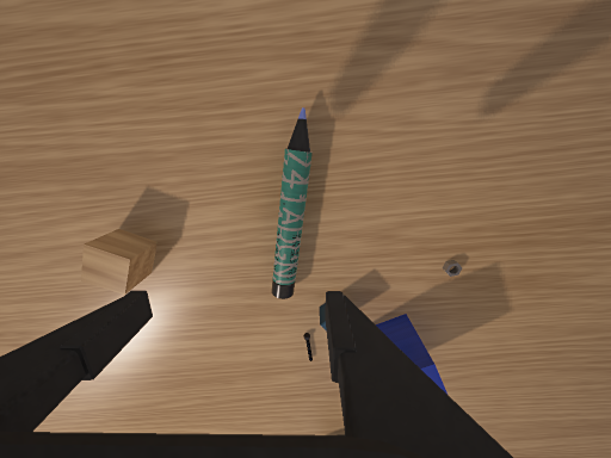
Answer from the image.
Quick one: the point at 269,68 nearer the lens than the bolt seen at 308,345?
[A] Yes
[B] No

A

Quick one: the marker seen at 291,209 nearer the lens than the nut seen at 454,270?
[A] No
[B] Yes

B

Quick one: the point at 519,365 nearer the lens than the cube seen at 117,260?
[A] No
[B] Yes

A

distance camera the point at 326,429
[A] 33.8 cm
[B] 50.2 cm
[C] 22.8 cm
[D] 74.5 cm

C

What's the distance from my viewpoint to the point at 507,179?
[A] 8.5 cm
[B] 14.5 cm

B

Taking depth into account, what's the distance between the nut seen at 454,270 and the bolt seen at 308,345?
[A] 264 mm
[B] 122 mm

B

